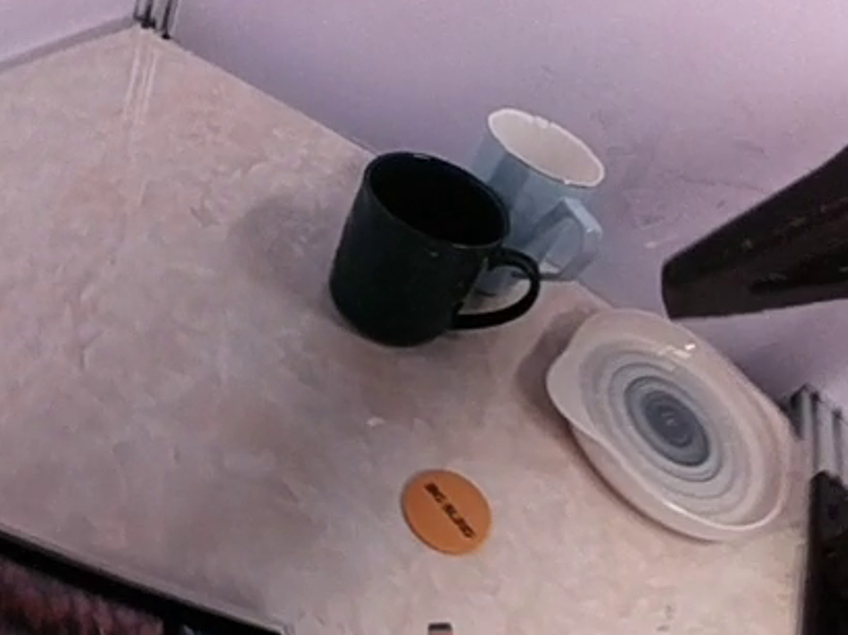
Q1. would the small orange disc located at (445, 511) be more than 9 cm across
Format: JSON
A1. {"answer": false}

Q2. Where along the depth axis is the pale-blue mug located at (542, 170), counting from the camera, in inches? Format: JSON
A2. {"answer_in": 16.3}

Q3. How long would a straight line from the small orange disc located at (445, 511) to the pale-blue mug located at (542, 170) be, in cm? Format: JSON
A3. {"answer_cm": 20.7}

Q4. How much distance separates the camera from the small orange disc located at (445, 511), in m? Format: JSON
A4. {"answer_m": 0.374}

